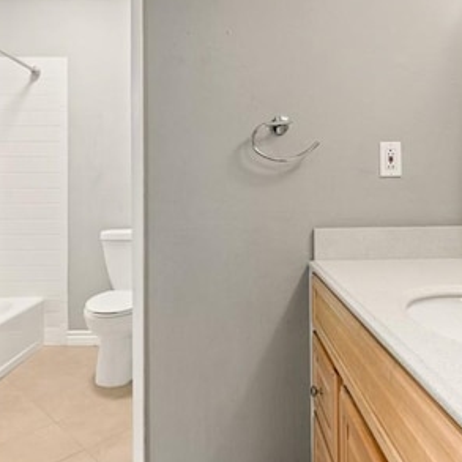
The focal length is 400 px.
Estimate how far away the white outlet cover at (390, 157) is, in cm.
132.7
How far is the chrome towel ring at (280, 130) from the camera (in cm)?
131.4
